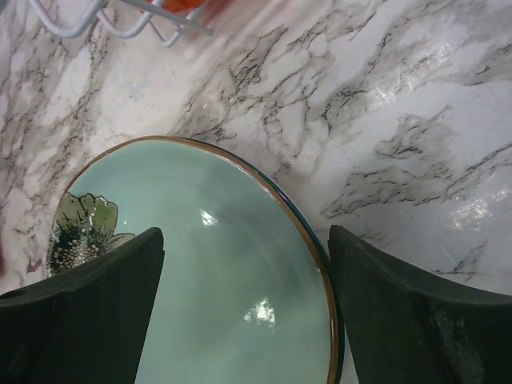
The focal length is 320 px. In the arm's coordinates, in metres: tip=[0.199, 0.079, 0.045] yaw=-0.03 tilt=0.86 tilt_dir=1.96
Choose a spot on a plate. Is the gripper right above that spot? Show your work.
Plate: at (244, 314)
Spot straight below the gripper: (257, 229)
Offset right in the picture: about -0.010 m
Offset up in the picture: about -0.050 m
Picture right, in the arm's axes = (cos(yaw), sin(yaw)) = (cos(-0.03), sin(-0.03)) = (1.000, -0.030)
Picture up, in the arm's axes = (-sin(yaw), cos(yaw)) = (0.030, 1.000)
Move = offset right * picture right + offset up * picture up = -0.010 * (1.000, -0.030) + (-0.050) * (0.030, 1.000) = (-0.011, -0.050) m
New position = tip + move = (0.199, 0.079) + (-0.011, -0.050) = (0.188, 0.029) m
Length of the move = sqrt((-0.011)^2 + (-0.050)^2) = 0.051 m
Lined up (within 0.02 m)? 0.051 >= 0.02, so no
